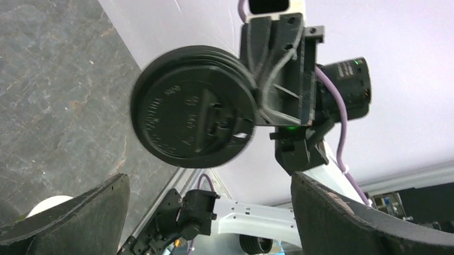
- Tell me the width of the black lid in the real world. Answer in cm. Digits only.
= 8.0
